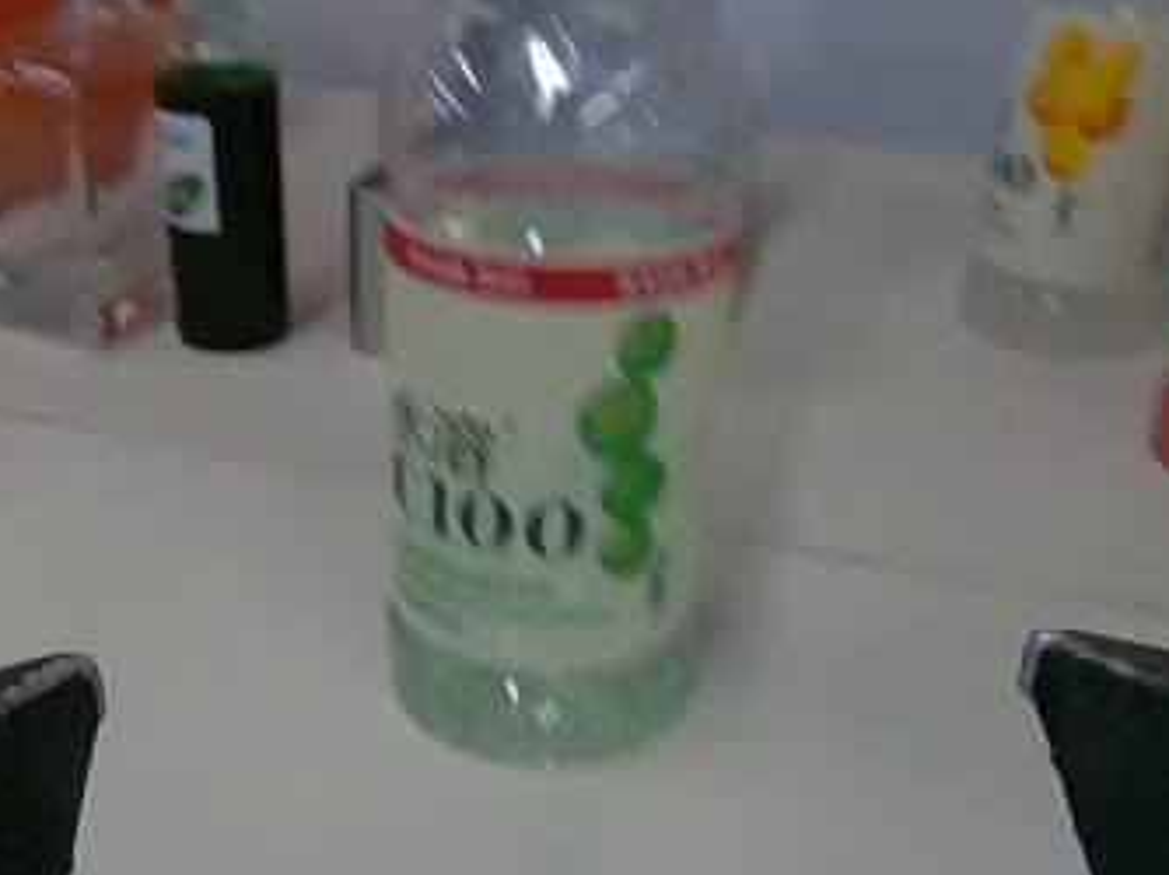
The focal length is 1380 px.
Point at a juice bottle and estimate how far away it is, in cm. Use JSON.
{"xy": [561, 428], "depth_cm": 23.6}
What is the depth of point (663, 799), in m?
0.27
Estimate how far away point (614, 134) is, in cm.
21.6
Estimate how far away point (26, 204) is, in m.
0.42
